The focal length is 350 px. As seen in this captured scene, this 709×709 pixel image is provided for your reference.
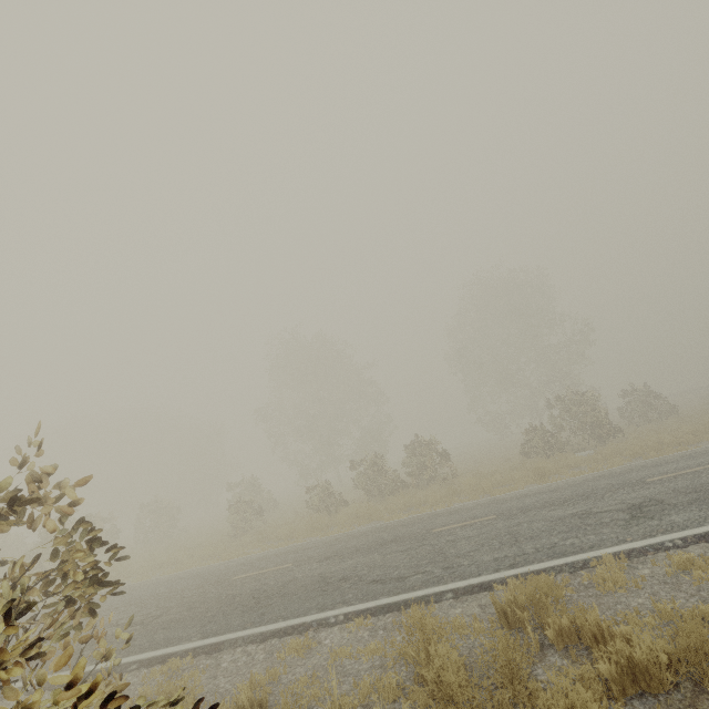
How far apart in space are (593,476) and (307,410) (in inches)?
1268

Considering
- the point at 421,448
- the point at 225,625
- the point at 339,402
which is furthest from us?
the point at 339,402

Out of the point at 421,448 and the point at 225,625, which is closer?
the point at 225,625

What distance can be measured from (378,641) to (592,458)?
47.4 feet

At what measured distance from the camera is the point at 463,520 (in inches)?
400

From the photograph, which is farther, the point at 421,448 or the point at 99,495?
the point at 99,495

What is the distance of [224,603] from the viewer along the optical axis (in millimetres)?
8203

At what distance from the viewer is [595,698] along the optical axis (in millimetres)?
2959

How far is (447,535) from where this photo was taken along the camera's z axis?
9.03 meters

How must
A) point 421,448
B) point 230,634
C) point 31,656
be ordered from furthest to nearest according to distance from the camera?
point 421,448
point 230,634
point 31,656

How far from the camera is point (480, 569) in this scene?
659cm

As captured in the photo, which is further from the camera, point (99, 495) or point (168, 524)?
point (99, 495)

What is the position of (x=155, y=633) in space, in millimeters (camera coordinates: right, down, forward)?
(-4194, 5876, 7477)

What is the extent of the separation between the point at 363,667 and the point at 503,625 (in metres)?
1.97

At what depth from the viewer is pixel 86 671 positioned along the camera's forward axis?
656cm
